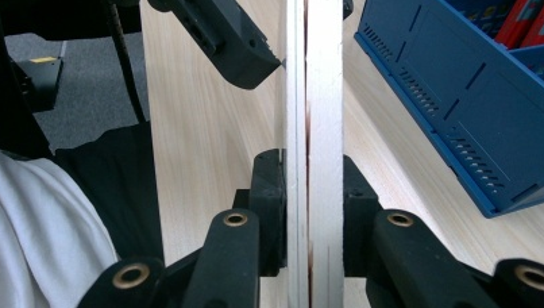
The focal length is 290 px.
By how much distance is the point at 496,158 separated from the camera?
0.215m

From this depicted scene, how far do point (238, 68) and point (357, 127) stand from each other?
0.195 metres

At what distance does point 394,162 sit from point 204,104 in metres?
0.189

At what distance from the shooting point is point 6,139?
1.197 ft

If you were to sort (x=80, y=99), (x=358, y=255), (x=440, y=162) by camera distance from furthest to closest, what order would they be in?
(x=80, y=99)
(x=440, y=162)
(x=358, y=255)

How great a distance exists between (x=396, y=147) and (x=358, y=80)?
0.306 feet

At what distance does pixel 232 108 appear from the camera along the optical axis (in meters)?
0.292

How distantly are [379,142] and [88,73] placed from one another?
1.364 m

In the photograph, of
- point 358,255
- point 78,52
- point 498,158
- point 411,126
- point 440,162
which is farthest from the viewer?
point 78,52

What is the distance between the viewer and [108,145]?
0.332m

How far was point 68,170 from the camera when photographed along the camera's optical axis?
29.4 centimetres

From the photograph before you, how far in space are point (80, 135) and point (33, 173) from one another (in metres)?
0.909

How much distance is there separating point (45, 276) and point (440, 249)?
24.8 cm

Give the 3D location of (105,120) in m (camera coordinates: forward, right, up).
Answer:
(1.094, -0.620, 0.124)

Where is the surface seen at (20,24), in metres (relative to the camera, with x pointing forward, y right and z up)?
(1.046, -0.897, 0.461)

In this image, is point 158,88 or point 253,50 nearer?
point 253,50

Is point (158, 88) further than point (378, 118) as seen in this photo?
Yes

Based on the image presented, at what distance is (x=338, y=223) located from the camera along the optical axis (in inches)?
2.69

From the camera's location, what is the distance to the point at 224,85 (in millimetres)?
311

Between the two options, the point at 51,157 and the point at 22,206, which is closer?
the point at 22,206

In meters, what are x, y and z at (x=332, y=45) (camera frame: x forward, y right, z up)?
(0.068, 0.014, 0.025)

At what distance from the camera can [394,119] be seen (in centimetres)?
28.5

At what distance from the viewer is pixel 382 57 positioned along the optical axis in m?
0.323
